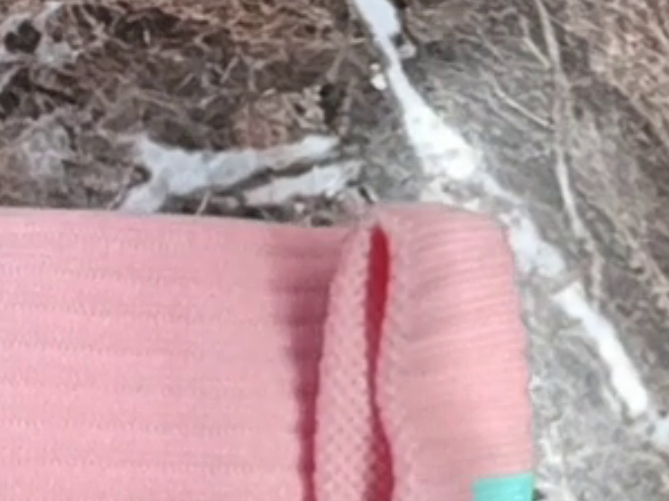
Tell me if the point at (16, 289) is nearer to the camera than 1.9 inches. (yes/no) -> No.
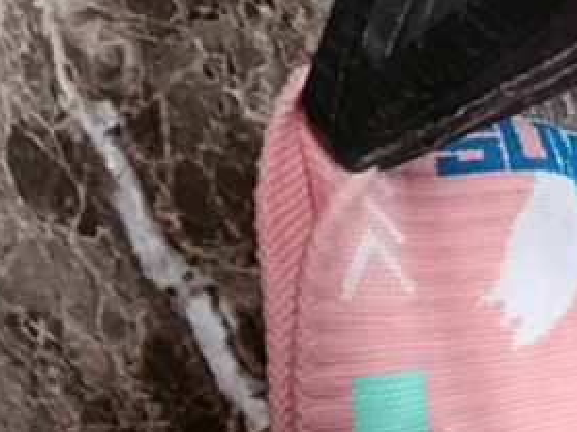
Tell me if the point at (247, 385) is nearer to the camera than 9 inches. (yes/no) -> Yes.
